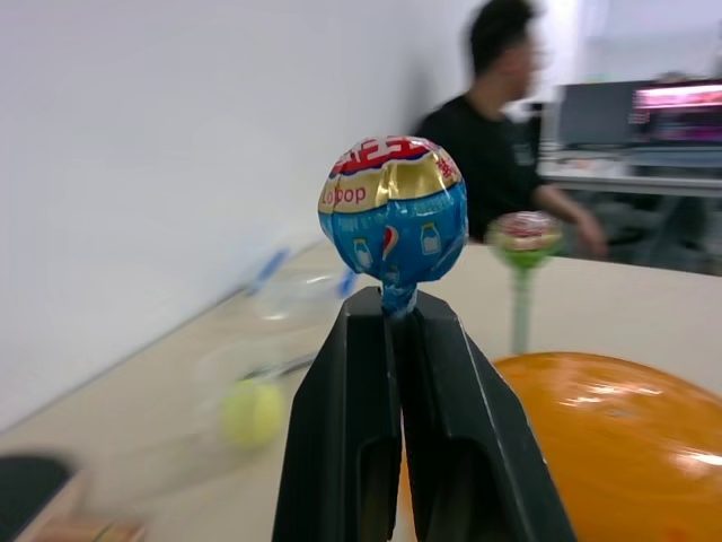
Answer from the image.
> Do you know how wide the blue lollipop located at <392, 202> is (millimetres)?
29 mm or so.
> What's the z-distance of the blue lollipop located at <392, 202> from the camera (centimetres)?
About 8.1 cm.
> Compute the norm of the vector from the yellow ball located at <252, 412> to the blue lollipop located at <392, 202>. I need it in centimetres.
The distance is about 36.9 cm.
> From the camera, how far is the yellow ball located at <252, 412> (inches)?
16.0 in.
